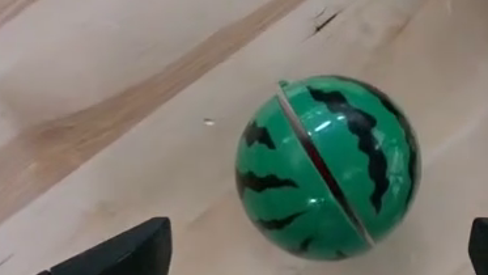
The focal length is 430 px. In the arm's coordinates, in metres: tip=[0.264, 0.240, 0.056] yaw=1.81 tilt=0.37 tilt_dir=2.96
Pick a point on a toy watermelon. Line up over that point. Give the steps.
Toy watermelon: at (326, 168)
Where the gripper would land: (319, 231)
Error right in the picture ~ 0.001 m
Error up in the picture ~ 0.018 m
Picture right, in the arm's axes = (cos(yaw), sin(yaw)) = (cos(1.81), sin(1.81)) = (-0.237, 0.972)
Picture up, in the arm's axes = (-sin(yaw), cos(yaw)) = (-0.972, -0.237)
Move = error right * picture right + error up * picture up = 0.001 * (-0.237, 0.972) + 0.018 * (-0.972, -0.237) = (-0.018, -0.003) m
Target = tip + move = (0.264, 0.240) + (-0.018, -0.003) = (0.246, 0.237) m
Length of the move = sqrt((-0.018)**2 + (-0.003)**2) = 0.018 m
Already lined up (within 0.02 m)? 0.018 < 0.02, so yes
